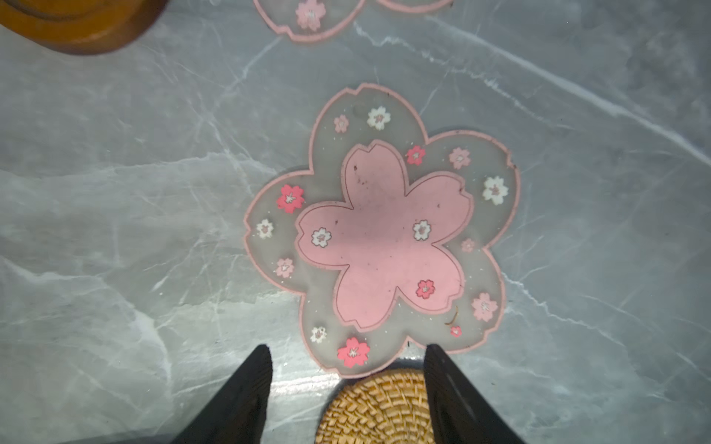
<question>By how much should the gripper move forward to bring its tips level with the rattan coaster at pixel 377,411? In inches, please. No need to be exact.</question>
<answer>1 in</answer>
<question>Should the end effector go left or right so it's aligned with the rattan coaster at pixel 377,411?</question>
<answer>Right</answer>
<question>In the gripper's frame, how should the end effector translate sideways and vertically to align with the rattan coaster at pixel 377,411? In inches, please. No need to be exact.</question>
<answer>Right: 1 in, down: 3 in</answer>
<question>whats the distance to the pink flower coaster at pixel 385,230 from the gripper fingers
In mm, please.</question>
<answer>69 mm</answer>
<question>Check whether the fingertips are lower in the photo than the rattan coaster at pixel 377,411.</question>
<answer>No</answer>
